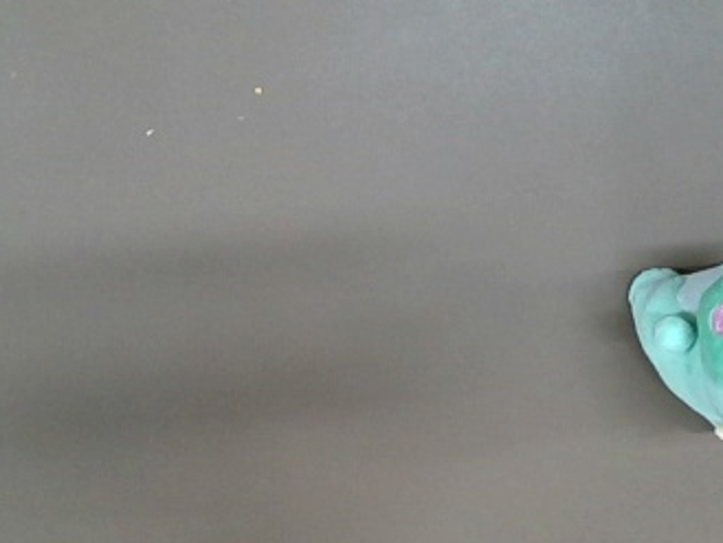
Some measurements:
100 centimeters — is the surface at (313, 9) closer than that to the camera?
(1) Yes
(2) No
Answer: 1
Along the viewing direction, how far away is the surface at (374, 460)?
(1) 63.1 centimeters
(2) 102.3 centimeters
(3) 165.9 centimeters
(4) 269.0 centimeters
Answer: 1
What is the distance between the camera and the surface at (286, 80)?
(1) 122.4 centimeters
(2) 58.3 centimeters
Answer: 2
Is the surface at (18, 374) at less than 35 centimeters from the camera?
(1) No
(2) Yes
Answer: 1
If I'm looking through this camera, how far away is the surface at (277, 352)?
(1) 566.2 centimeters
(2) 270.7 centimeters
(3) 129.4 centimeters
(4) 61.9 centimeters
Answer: 4
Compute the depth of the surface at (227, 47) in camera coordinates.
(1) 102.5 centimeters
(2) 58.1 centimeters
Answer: 2
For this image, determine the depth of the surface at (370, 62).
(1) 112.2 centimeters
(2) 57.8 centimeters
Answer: 2
